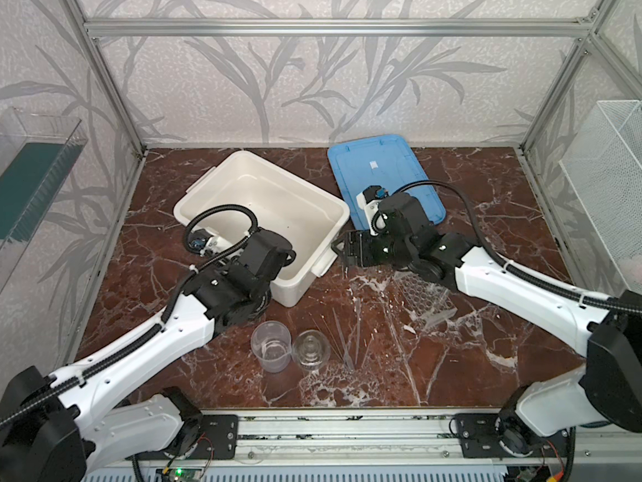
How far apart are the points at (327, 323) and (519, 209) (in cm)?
60.6
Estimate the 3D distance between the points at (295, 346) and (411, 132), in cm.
73.0
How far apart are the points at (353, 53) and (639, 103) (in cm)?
61.9
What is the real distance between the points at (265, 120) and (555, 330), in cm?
91.9
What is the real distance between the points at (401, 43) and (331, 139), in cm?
36.4
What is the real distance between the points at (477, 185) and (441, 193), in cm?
11.7
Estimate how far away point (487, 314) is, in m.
0.908
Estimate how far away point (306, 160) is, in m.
1.208
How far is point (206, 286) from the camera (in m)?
0.569
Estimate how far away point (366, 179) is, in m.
1.153
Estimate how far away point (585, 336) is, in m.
0.453
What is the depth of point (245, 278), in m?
0.604
